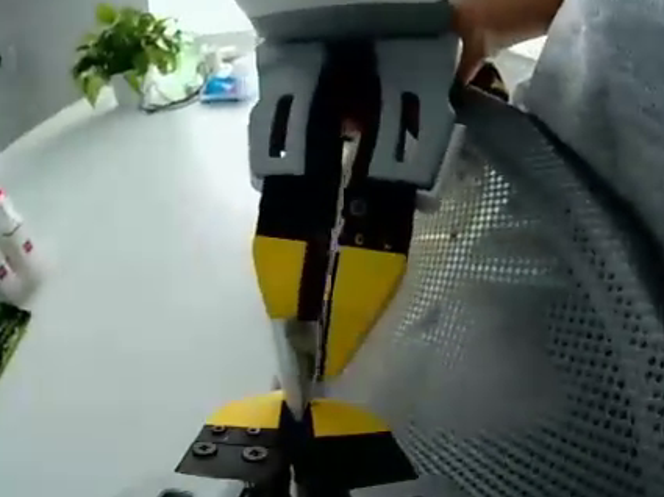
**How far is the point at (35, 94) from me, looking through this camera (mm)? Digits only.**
1565

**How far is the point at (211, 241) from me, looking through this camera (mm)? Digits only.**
358

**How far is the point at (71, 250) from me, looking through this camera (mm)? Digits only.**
335

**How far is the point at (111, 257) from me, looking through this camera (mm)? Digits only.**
331

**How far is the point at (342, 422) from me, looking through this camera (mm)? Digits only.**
89

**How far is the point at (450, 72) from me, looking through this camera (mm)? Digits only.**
97

